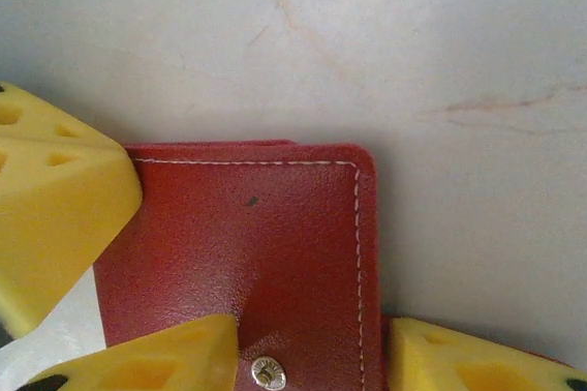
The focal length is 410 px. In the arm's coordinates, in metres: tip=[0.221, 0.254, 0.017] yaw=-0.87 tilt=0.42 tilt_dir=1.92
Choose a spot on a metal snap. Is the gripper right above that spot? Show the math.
Metal snap: at (269, 372)
Where the gripper would land: (313, 333)
Gap right in the image ≈ -0.009 m
Gap up in the image ≈ -0.011 m
Image right, in the arm's axes = (cos(yaw), sin(yaw)) = (cos(-0.87), sin(-0.87)) = (0.645, -0.764)
Image up, in the arm's axes = (-sin(yaw), cos(yaw)) = (0.764, 0.645)
Move = gap right × image right + gap up × image up = -0.009 × (0.645, -0.764) + (-0.011) × (0.764, 0.645) = (-0.014, 0.000) m
New position = tip + move = (0.221, 0.254) + (-0.014, 0.000) = (0.207, 0.254) m
Length of the move = √((-0.014)² + 0.000²) = 0.014 m
Lined up (within 0.02 m)? 0.014 < 0.02, so yes
